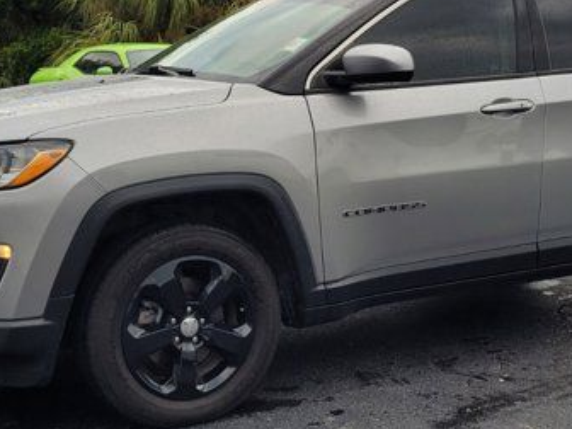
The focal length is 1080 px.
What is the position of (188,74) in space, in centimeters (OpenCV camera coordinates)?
(-42, -60, 459)

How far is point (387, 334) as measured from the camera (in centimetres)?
534

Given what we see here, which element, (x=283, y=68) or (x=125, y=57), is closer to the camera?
(x=283, y=68)

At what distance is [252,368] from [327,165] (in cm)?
82

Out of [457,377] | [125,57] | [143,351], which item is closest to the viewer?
[143,351]

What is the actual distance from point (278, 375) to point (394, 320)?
109 cm

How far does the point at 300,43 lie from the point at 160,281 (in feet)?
3.77

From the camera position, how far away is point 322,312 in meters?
4.22

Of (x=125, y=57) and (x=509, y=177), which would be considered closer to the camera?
(x=509, y=177)

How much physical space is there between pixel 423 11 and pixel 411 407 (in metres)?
1.64

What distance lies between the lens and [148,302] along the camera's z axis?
3956 millimetres

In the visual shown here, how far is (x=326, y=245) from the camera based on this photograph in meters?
4.16

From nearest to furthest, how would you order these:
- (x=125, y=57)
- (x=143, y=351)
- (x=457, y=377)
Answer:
(x=143, y=351) < (x=457, y=377) < (x=125, y=57)

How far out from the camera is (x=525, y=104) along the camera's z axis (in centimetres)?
457

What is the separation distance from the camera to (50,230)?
3.67 metres

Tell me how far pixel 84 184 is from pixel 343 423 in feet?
4.35

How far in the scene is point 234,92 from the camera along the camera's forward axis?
161 inches

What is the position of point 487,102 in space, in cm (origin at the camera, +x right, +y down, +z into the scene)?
(84, -47, 449)

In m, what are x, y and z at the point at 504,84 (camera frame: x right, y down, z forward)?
(0.93, -0.56, 4.57)

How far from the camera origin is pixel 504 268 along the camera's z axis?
15.2 feet

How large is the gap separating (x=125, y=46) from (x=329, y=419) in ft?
33.5

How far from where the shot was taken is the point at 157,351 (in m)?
3.97

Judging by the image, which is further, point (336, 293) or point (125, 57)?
point (125, 57)
